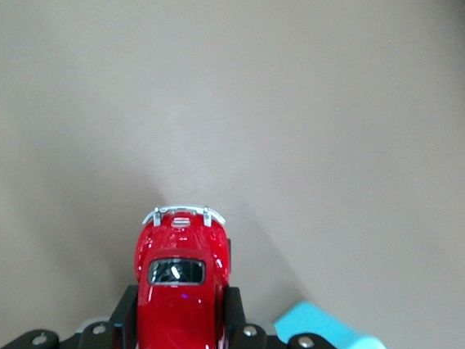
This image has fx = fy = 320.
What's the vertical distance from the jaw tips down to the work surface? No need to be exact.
about 5 inches
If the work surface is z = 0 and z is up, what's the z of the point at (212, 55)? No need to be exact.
about 0 inches
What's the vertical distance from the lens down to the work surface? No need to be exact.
about 12 inches
